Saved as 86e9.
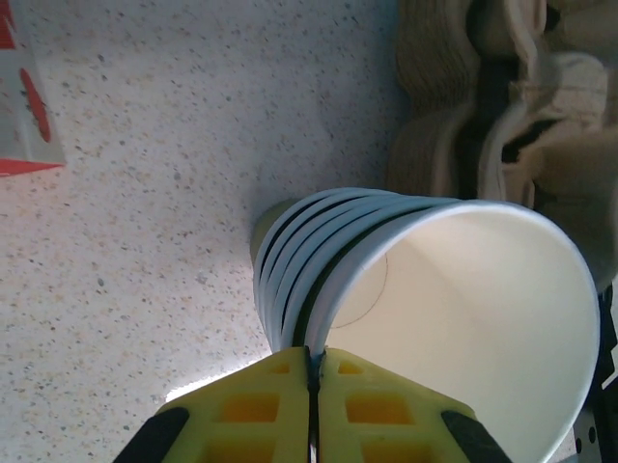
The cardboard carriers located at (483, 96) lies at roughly 7.4in from the camera.
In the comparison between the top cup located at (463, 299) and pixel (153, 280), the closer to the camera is the top cup located at (463, 299).
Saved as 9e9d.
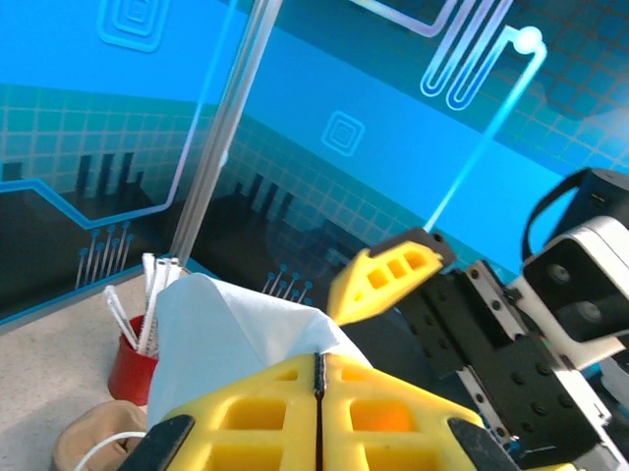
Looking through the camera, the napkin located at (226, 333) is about 5.0in away.
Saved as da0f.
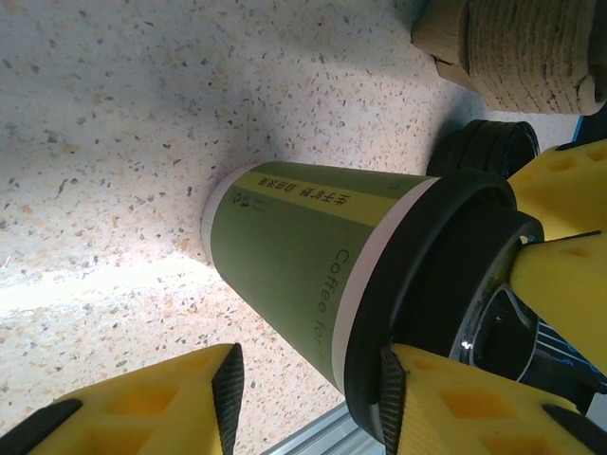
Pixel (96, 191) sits 5.3in from the camera.
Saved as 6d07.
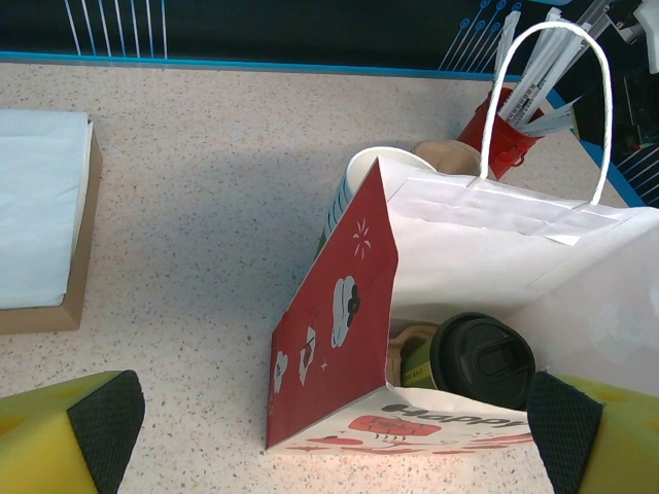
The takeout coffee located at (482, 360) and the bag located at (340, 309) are 6.3in apart.
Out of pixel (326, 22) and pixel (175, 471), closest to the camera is pixel (175, 471).
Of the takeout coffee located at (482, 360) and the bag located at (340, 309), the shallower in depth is the bag.
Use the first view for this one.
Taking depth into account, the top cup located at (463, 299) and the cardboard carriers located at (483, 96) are 4.2in apart.
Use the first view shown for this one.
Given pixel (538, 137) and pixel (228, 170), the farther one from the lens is pixel (228, 170).
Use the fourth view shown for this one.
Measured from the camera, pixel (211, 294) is 16.3in away.
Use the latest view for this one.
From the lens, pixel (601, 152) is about 30.9in away.
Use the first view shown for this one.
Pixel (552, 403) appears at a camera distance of 4.5in.
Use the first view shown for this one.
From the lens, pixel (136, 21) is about 9.2in away.
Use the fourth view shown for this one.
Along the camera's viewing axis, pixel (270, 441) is 13.3in out.
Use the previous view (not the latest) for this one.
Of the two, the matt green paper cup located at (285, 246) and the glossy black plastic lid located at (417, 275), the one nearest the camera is the glossy black plastic lid.
